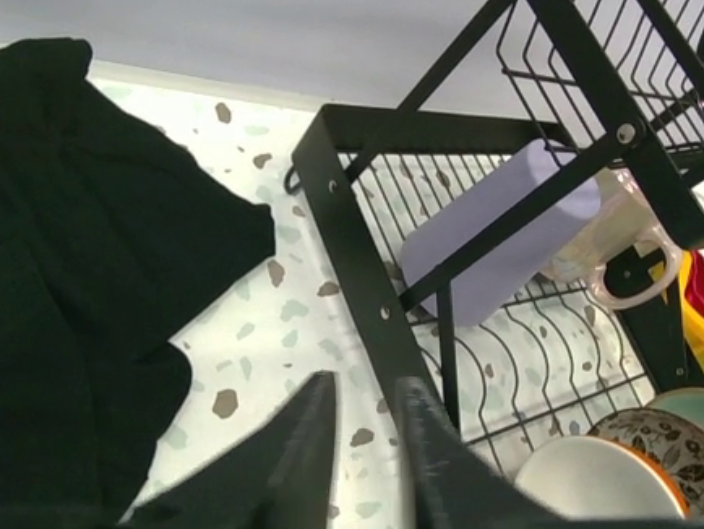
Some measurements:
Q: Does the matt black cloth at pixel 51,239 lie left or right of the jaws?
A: left
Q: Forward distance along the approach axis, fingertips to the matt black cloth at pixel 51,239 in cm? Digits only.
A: 16.7
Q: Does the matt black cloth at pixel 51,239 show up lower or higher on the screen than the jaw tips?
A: higher
